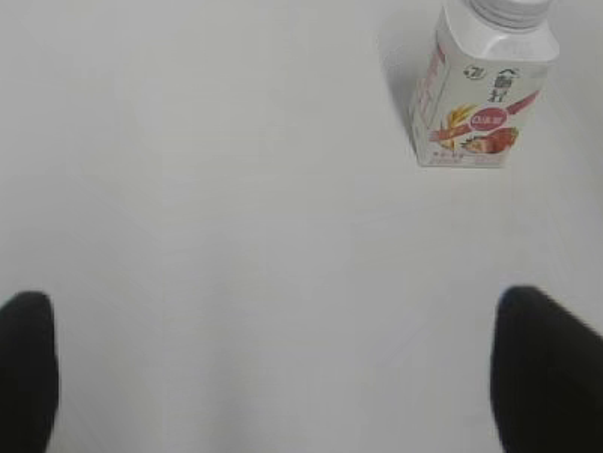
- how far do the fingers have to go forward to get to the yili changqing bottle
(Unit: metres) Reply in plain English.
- Close to 0.286 m.
